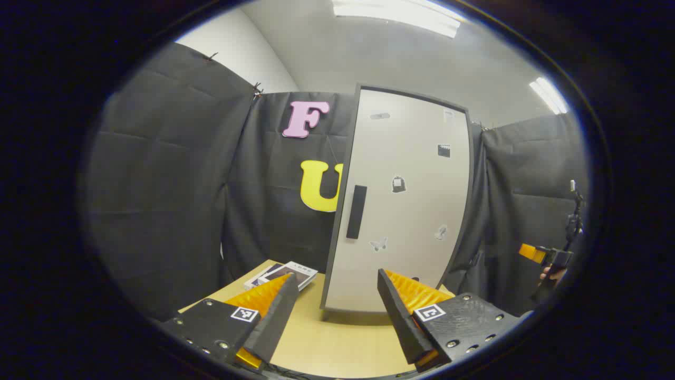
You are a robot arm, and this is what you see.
Prompt: The shut cabinet door seen at (403, 200) and point (287, 84): which is further from the camera?
Response: point (287, 84)

Prompt: Is it the case that point (396, 89) is closer to the camera than point (232, 91)?
Response: yes

Prompt: Along the viewing direction, how far away is point (235, 252)? No need to be exact.
Response: 37 in

Prompt: Depth to point (442, 89), please. No need to be exact.
Response: 51 in

Prompt: Checking: how far is point (295, 72) from my camera right now? No need to be exact.
Response: 65 in

Prompt: Find the depth of point (446, 208). No need to be exact.
Response: 16 in

